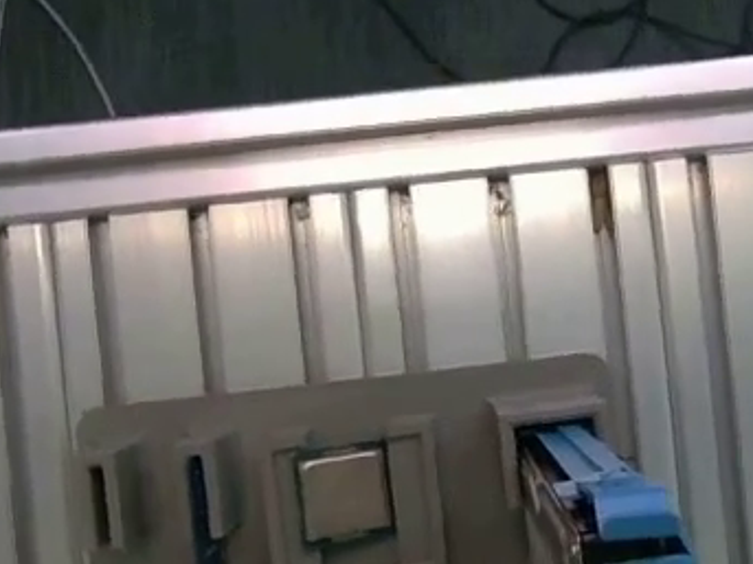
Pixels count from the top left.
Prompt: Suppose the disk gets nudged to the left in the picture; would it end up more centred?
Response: Yes

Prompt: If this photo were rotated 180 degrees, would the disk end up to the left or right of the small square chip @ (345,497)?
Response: Left

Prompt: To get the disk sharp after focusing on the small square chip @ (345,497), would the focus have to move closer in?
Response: Yes

